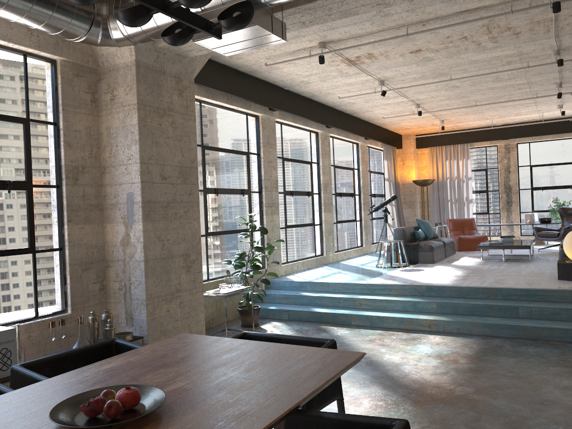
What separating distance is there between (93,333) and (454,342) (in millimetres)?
3806

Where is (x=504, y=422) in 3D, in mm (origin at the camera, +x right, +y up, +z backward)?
(1523, -1449, -3449)

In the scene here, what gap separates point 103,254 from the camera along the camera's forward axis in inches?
209

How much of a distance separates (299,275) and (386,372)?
157 inches

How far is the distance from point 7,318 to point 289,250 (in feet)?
17.1

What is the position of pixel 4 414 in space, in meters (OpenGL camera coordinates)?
(-1.15, -0.81, -2.01)

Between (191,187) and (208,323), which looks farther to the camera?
(208,323)

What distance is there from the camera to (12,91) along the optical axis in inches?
180

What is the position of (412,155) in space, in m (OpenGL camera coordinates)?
(3.65, 1.71, -14.28)

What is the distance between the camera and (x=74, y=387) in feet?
7.56

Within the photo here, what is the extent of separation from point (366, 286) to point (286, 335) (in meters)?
4.18

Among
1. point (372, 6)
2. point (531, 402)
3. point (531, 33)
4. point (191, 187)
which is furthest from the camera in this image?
point (531, 33)

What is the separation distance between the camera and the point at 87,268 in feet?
16.8

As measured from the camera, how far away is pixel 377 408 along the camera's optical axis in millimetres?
3789

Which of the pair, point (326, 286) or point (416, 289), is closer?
point (416, 289)

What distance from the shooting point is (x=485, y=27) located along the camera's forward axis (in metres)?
5.96

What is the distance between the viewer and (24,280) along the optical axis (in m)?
4.60

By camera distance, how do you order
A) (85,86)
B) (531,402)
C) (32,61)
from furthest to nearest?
(85,86)
(32,61)
(531,402)

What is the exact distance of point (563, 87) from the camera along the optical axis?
9307 millimetres

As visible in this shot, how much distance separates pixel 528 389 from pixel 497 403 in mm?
454

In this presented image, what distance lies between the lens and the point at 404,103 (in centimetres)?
1007

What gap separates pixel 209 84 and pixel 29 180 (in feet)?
9.19

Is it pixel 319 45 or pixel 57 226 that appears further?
pixel 319 45
